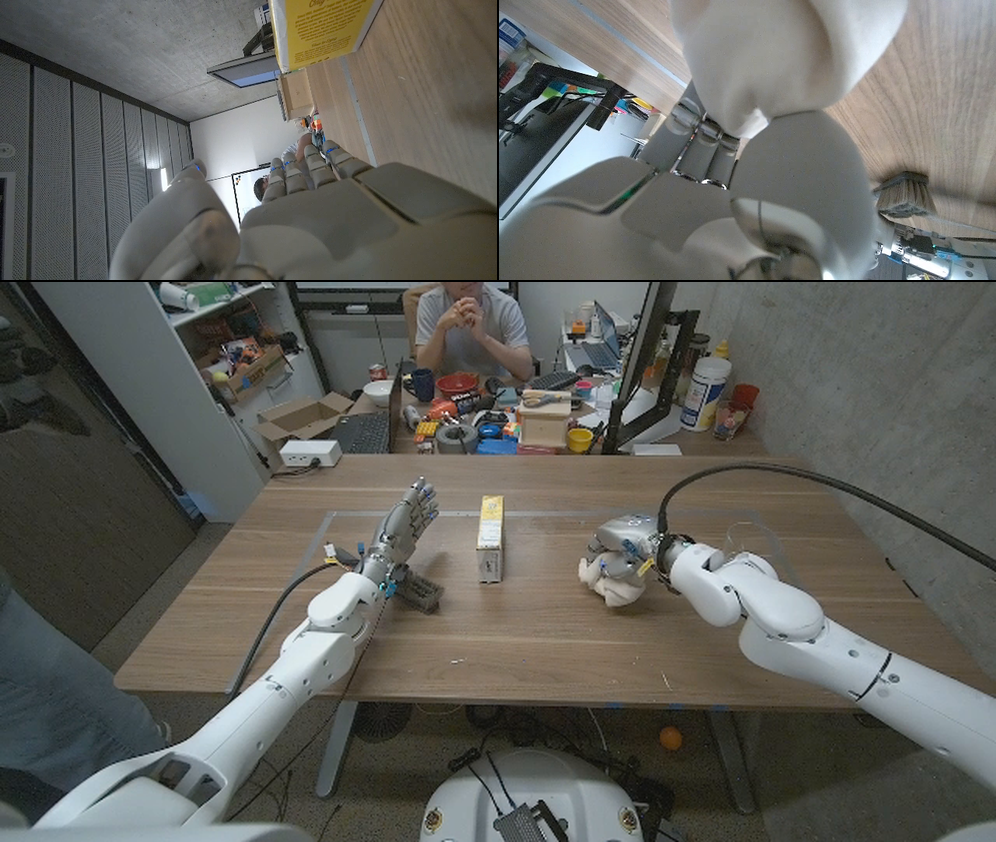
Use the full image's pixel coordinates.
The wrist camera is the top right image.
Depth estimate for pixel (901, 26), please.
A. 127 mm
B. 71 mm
A.
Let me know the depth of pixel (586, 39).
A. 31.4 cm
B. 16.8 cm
A.
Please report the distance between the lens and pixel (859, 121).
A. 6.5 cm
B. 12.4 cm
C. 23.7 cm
C.
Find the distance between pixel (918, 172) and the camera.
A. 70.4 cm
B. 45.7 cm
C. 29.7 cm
C.
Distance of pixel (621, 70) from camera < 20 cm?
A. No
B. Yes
A.
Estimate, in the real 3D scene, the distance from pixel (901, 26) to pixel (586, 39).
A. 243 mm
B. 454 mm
B.
